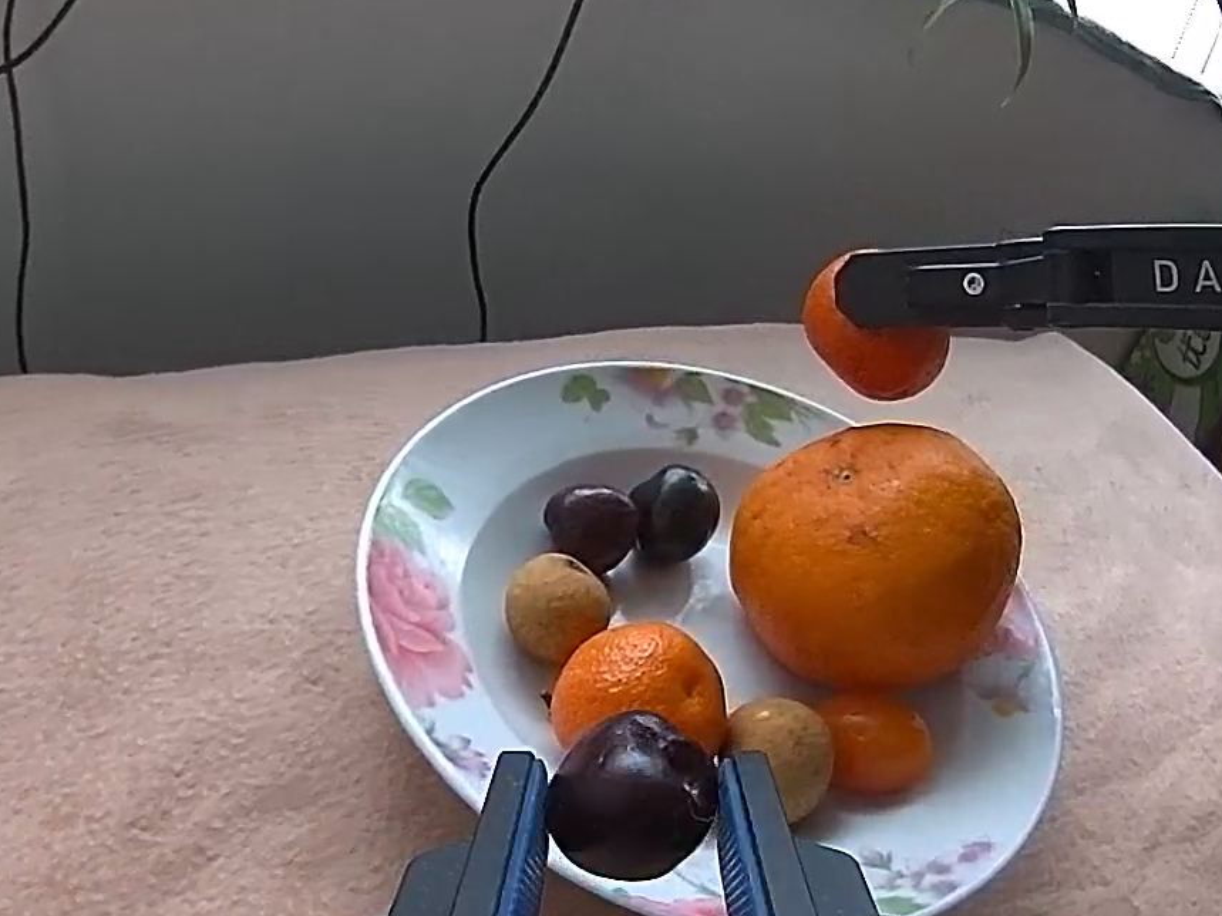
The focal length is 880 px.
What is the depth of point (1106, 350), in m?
0.78
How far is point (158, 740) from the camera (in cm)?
17.5
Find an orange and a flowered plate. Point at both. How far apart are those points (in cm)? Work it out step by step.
Orange: at (875, 554), depth ≈ 19.0 cm
Flowered plate: at (464, 490), depth ≈ 22.4 cm
Difference in the image plane ≈ 9.9 cm
Depth difference = 22.4 - 19.0 = 3.4 cm
Straight-line distance = sqrt(difference in the image plane^2 + depth difference^2) = sqrt(9.9^2 + 3.4^2) = 10.5 cm
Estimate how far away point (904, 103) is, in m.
0.47
